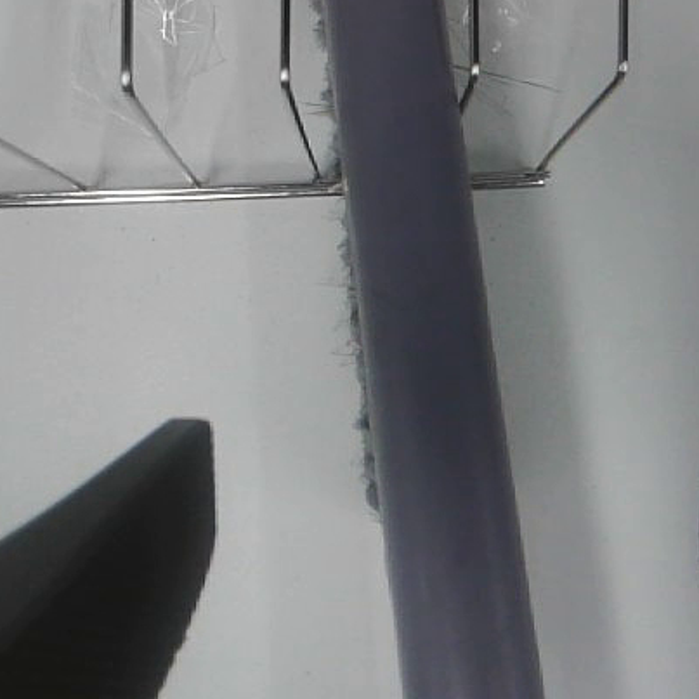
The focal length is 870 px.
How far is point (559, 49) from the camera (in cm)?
31.2
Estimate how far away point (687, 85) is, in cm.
31.5
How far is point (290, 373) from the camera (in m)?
0.295
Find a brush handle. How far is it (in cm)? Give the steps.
Location: (434, 405)
Endpoints: (358, 291), (480, 275)
Apparent size = √((480 − 358)² + (291 − 275)²) = 123 px
Real size ≈ 2.8 cm
Distance = focal length × real size ÷ apparent size = 870 × 2.8 ÷ 123 = 19.8 cm
